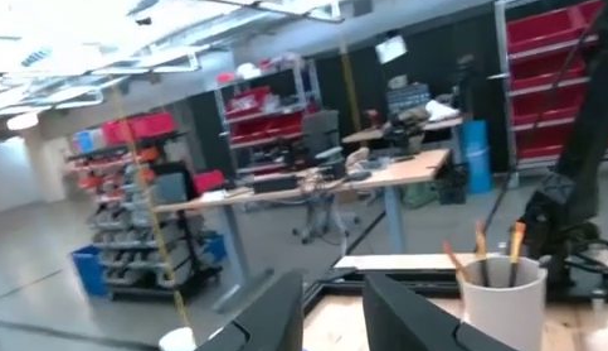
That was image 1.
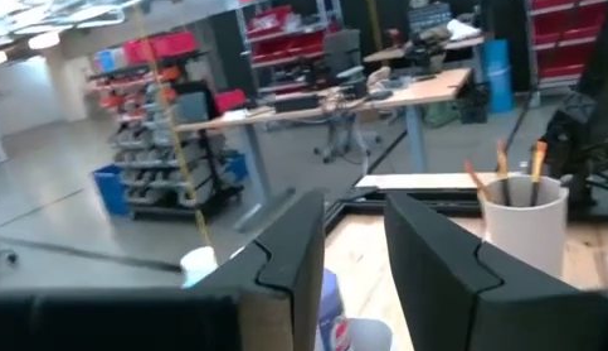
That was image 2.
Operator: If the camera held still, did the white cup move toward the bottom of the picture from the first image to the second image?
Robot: no
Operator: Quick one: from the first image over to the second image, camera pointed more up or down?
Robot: down
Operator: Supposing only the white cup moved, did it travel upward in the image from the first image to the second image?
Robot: yes
